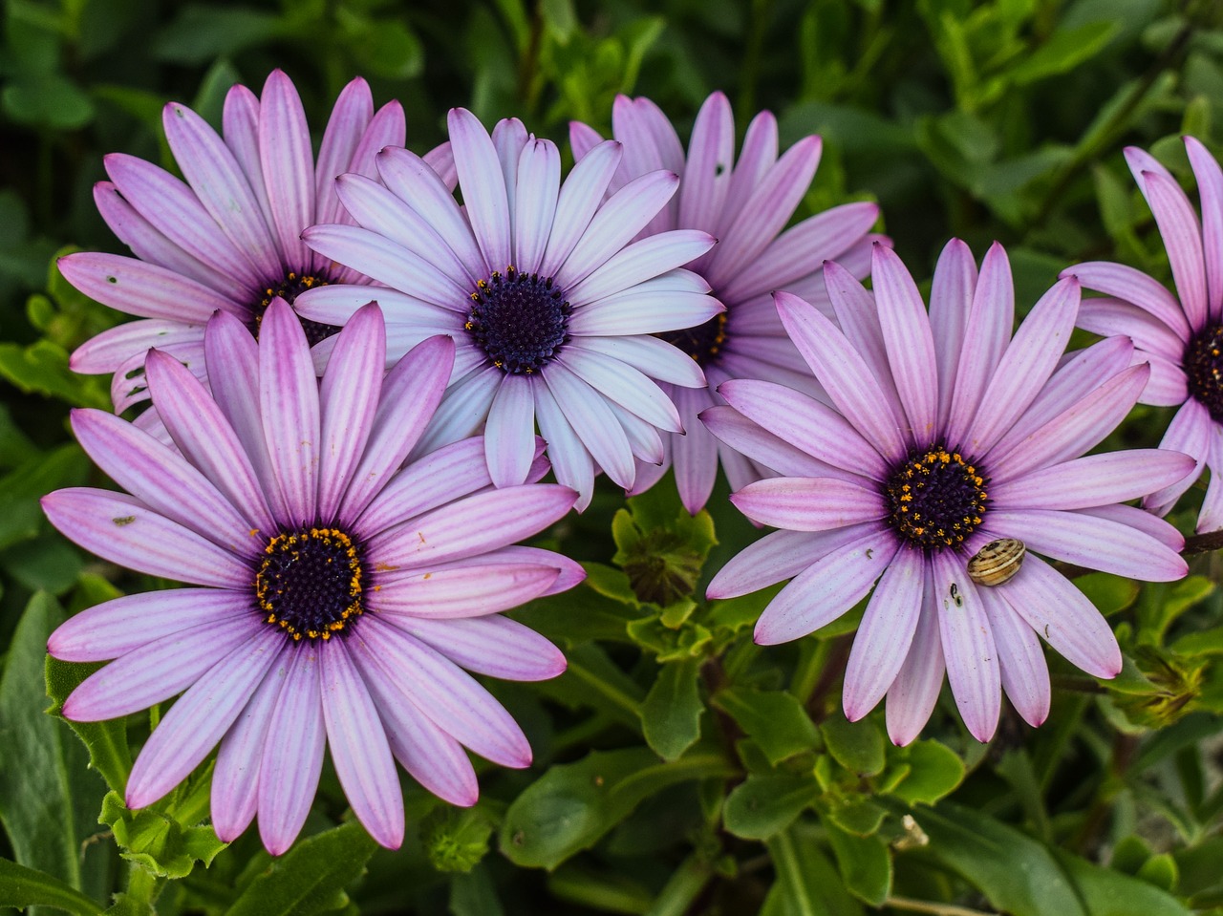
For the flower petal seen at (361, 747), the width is 0.007 meters.
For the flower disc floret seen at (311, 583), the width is 0.014 meters.
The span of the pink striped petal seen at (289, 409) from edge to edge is 0.007 meters.
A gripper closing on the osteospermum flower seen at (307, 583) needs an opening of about 0.065 meters.
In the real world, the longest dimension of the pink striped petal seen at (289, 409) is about 0.027 meters.
